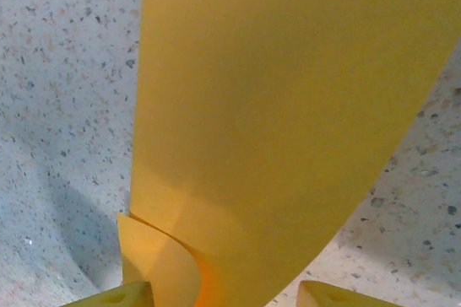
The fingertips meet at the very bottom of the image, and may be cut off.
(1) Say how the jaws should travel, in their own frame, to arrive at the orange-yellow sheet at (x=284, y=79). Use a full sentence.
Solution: In the end effector's own frame, reaching the orange-yellow sheet at (x=284, y=79) takes a move of 1.7 centimetres to the right, 5.5 centimetres up and 2.7 centimetres forward.
